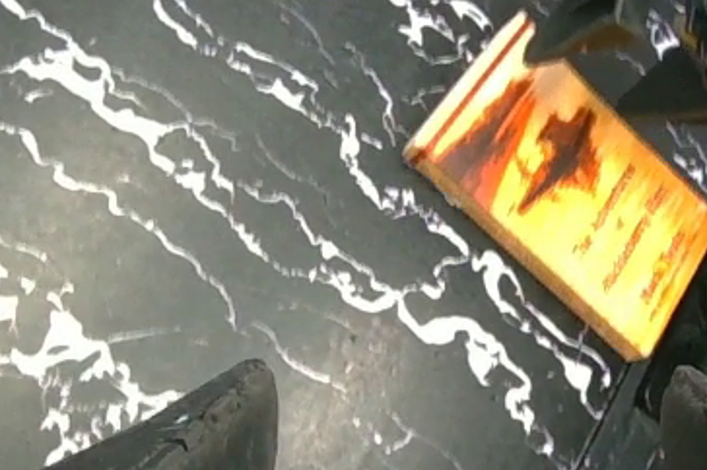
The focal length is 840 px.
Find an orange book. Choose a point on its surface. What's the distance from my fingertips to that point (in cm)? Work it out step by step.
Where the fingertips would meet: at (464, 378), depth: about 14.9 cm
Orange book: at (531, 154), depth: about 45.4 cm
Ahead = object depth - fingertip depth = 45.4 - 14.9 = 30.5 cm
Right of the fingertips: about 3.1 cm
Down from the fingertips: about -8.5 cm
Straight-line distance = sqrt(ahead^2 + right^2 + down^2) = sqrt(30.5^2 + 3.1^2 + (-8.5)^2) = 31.8 cm
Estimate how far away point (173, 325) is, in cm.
36.4
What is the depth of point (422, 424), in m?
0.413
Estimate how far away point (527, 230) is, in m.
0.446
